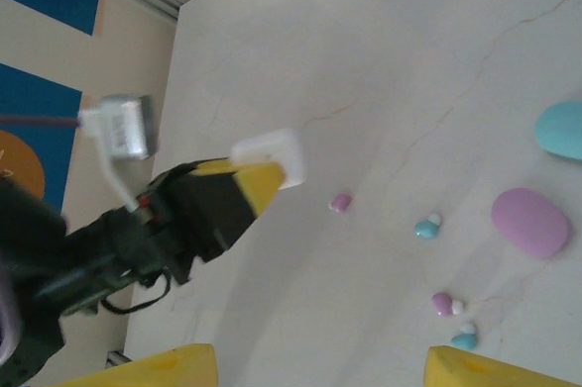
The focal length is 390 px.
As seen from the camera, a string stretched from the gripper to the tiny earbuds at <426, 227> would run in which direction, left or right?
Right
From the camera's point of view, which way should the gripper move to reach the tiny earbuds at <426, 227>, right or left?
Right
